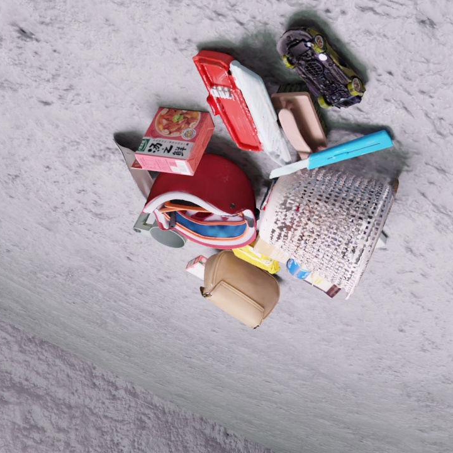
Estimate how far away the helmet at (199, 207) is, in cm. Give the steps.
Endpoints: (142, 209), (256, 208)
Actual span ≈ 22.2 cm
Span in pixels = √((256 − 142)² + (209 − 208)²) = 114 px
Focal length ≈ 580 px
Depth = focal length × actual span / span in pixels = 580 × 22.2 / 114 = 112.9 cm
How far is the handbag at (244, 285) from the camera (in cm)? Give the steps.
Endpoints: (204, 265), (273, 309)
Actual span ≈ 20.2 cm
Span in pixels = √((273 − 204)² + (309 − 265)²) = 82 px
Depth = focal length × actual span / span in pixels = 580 × 20.2 / 82 = 142.9 cm
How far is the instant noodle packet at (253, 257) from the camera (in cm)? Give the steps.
Endpoints: (234, 248), (279, 270)
Actual span ≈ 11.6 cm
Span in pixels = √((279 − 234)² + (270 − 248)²) = 50 px
Depth = focal length × actual span / span in pixels = 580 × 11.6 / 50 = 134.6 cm
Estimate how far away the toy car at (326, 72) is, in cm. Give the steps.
Endpoints: (286, 30), (352, 105)
Actual span ≈ 14.4 cm
Span in pixels = √((352 − 286)² + (105 − 30)²) = 100 px
Depth = focal length × actual span / span in pixels = 580 × 14.4 / 100 = 83.5 cm
